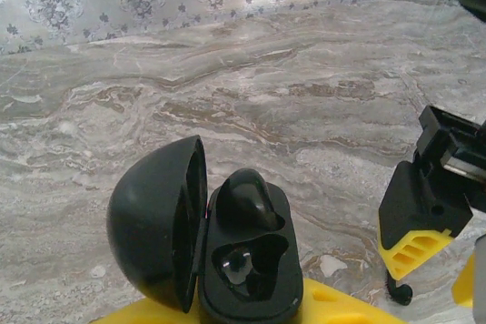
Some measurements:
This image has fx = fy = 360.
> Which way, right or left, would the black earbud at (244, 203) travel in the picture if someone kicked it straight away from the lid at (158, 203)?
Right.
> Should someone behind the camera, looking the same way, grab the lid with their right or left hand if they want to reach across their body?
Right.
